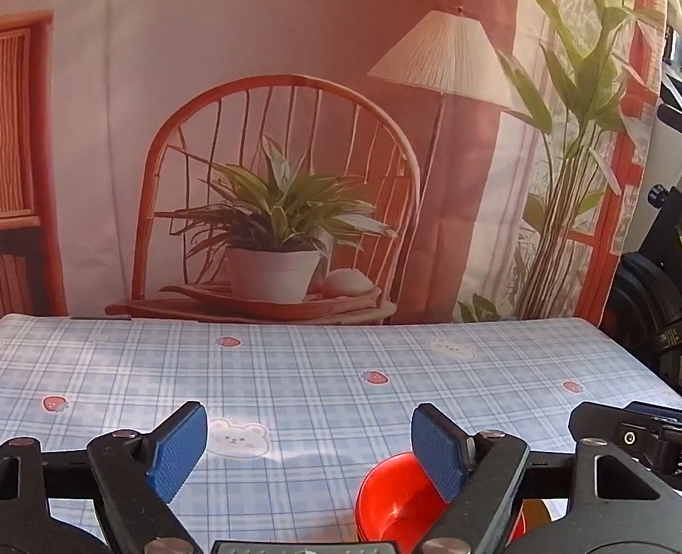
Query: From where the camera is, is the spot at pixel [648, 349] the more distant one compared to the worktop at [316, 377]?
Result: Yes
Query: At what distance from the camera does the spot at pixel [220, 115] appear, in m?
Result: 0.587m
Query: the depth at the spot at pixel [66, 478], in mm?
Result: 83mm
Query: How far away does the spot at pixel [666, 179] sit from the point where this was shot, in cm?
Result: 90.3cm
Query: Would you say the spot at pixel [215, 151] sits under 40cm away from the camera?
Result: No
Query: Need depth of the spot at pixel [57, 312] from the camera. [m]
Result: 0.629m
